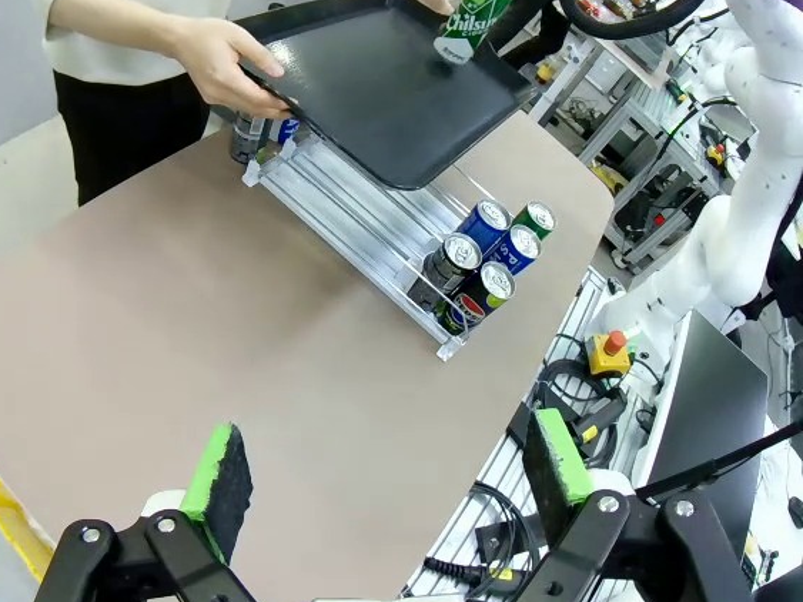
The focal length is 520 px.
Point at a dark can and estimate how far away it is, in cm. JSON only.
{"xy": [455, 260], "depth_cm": 60.2}
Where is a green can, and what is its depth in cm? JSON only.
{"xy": [538, 217], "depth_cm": 67.7}
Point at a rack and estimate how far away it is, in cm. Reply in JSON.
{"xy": [382, 228], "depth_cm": 74.8}
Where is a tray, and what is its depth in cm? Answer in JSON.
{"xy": [367, 79], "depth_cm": 59.7}
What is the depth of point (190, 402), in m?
0.53
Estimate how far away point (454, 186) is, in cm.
86.7
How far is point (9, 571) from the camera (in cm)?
98.3
